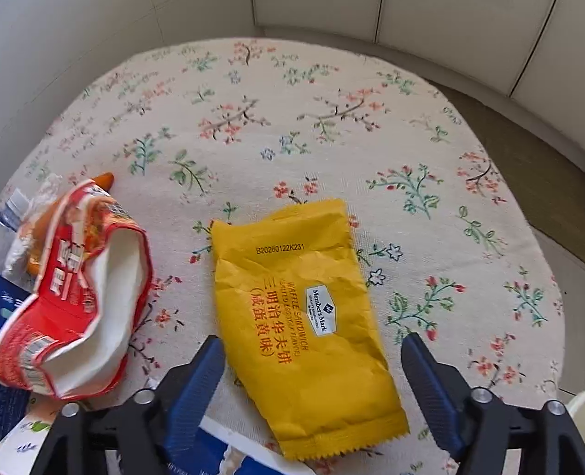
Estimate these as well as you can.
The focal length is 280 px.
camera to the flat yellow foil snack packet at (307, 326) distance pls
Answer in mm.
124
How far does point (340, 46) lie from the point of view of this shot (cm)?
72.8
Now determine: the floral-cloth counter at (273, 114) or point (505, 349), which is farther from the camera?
floral-cloth counter at (273, 114)
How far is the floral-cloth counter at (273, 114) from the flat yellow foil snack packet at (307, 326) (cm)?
16.0
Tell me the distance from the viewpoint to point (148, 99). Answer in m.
0.236
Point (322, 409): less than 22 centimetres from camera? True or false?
true
